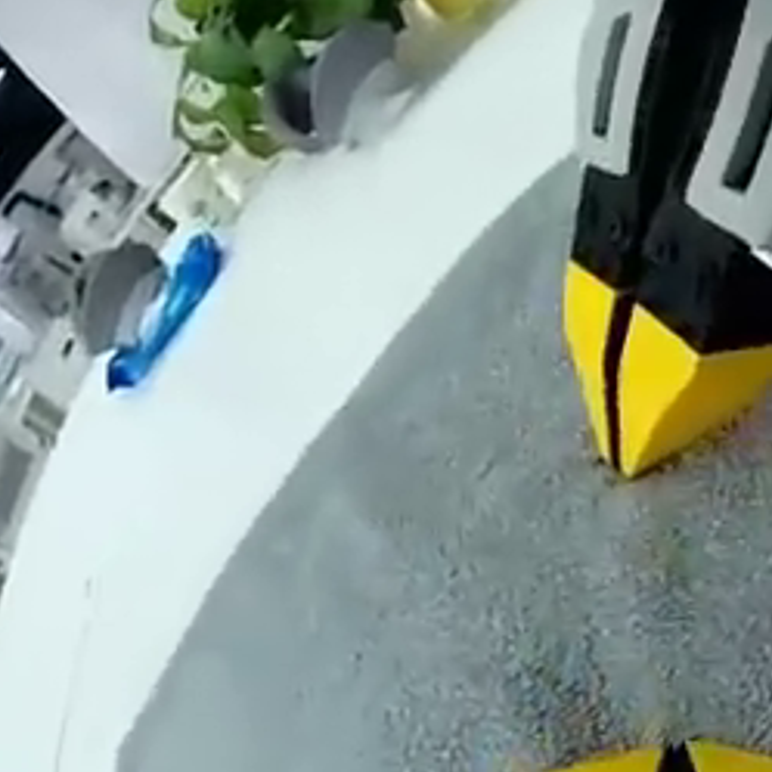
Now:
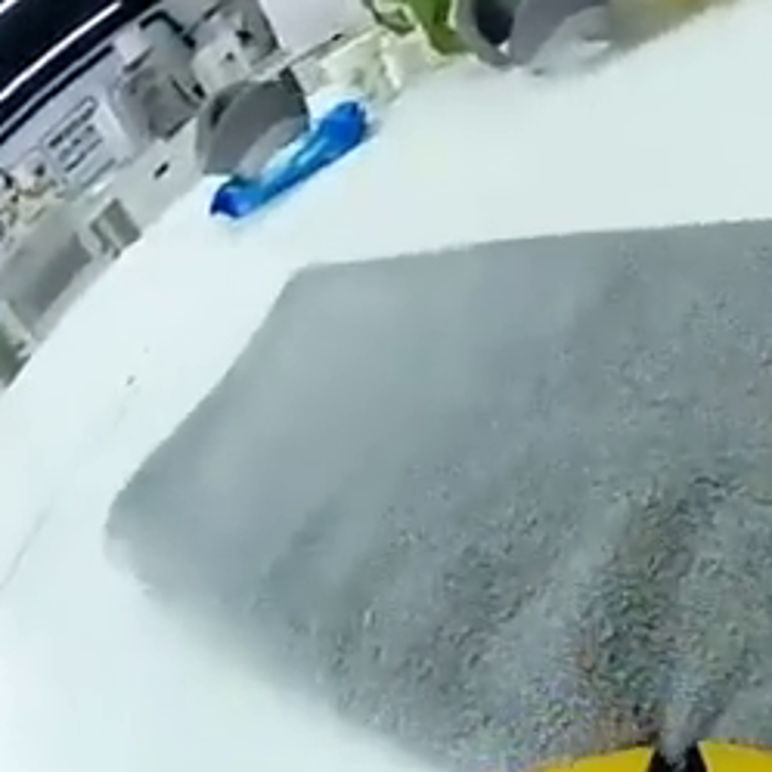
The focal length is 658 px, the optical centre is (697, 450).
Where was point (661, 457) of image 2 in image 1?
[502, 527]
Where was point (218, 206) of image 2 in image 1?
[113, 381]
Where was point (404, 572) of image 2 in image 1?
[333, 700]
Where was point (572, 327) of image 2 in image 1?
[408, 415]
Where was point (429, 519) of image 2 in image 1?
[339, 645]
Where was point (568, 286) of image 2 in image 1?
[399, 374]
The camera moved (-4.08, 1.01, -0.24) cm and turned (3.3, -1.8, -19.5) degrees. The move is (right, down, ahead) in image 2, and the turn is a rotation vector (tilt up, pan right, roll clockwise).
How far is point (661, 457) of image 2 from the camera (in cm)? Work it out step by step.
Same point in image 1: (502, 527)
Lens distortion: small
Corrected for the turn = (502, 527) rotated by (-3.3, 1.8, 19.5) degrees = (502, 498)
Shift in x = 502 − 661 = -159 px
Pixels from centre = 502 − 697 = -195 px
Depth = (focal length × move right − pixels from centre × move ahead) ÷ shift = (658 × (-4.08) − (-195) × (-0.24)) ÷ (-159) = (-2684.64 − 46.8) ÷ (-159) = -2731.44 ÷ (-159) = 17.2 cm
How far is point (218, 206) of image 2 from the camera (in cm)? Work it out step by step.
Same point in image 1: (113, 381)
Lens distortion: too large to triangulate
Depth ≈ 47.0 cm
